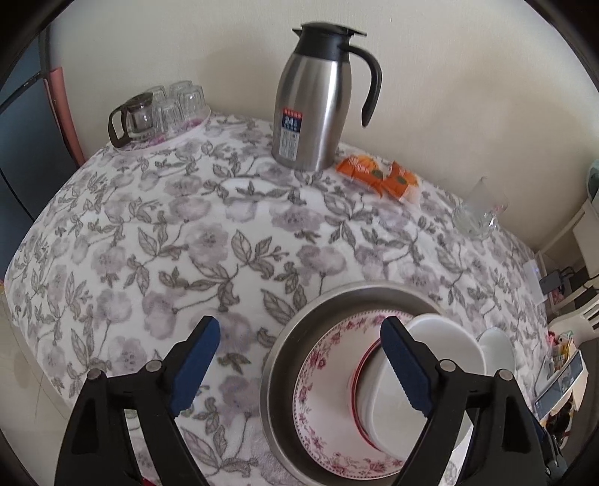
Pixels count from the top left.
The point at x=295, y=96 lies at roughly 30cm from the camera.
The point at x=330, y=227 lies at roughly 34cm from the camera.
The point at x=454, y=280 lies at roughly 32cm from the camera.
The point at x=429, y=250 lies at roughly 34cm from the camera.
